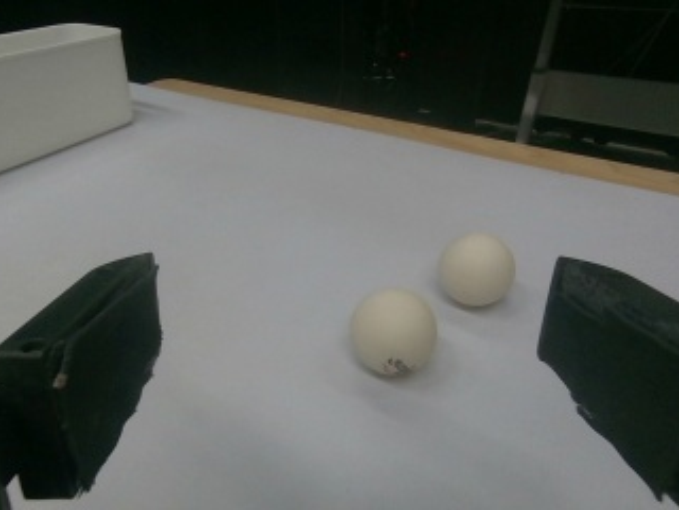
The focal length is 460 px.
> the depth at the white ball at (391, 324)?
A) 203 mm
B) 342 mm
A) 203 mm
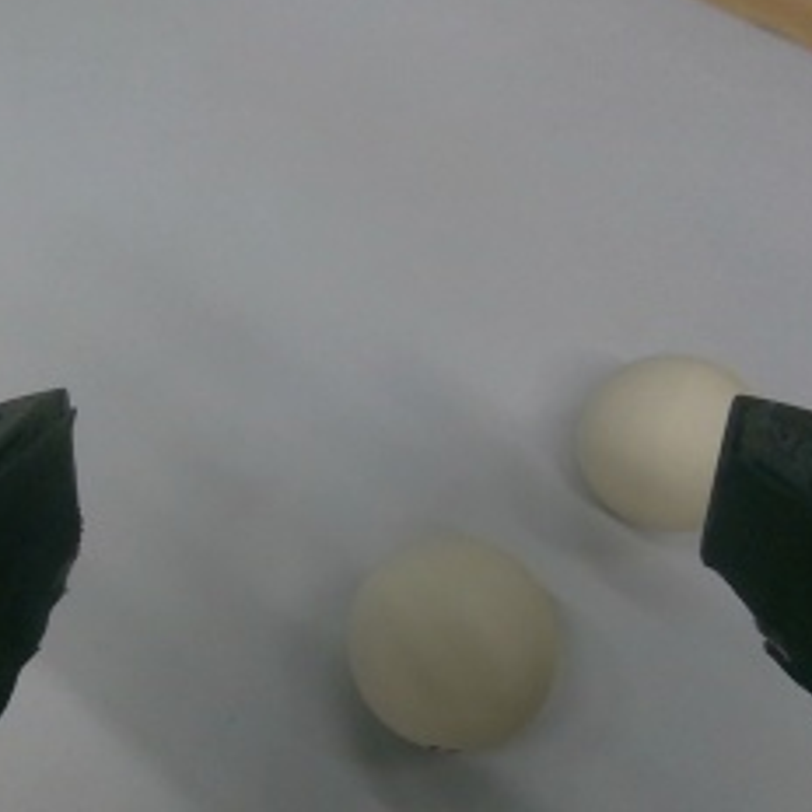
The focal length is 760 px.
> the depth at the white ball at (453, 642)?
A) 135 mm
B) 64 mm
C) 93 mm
A) 135 mm
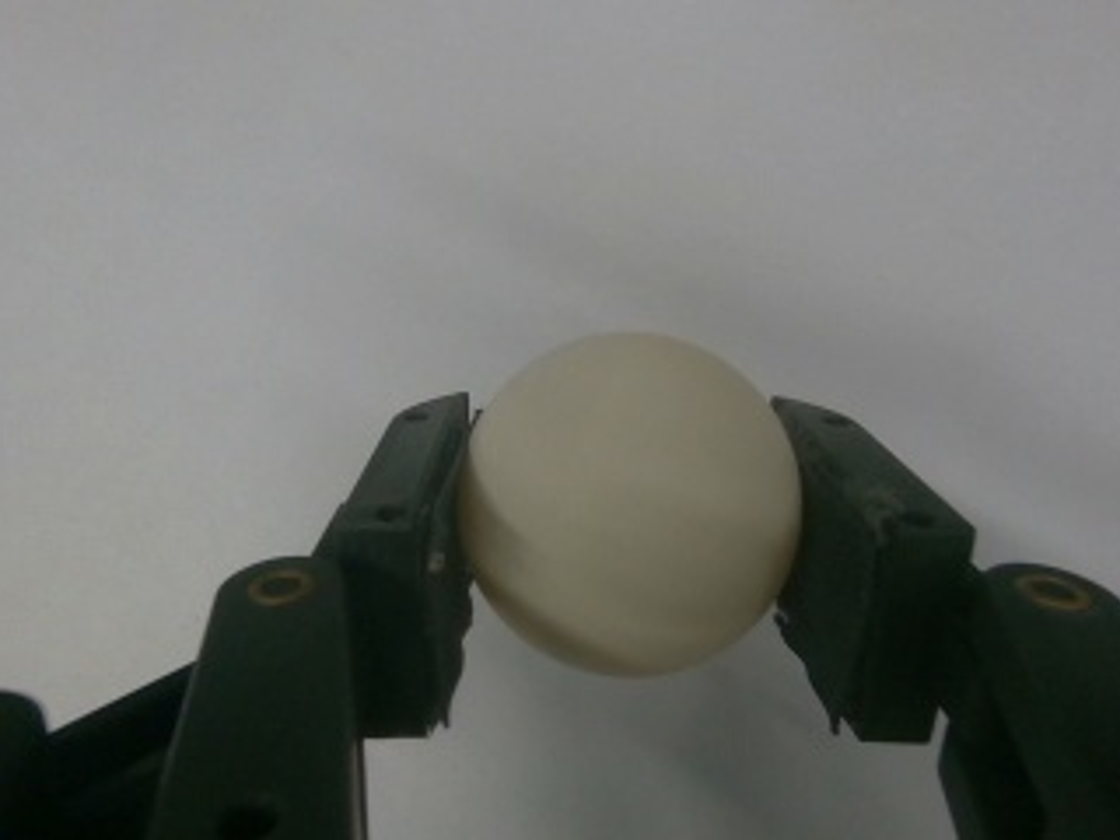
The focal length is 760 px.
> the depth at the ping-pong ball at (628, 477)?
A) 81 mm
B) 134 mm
A) 81 mm
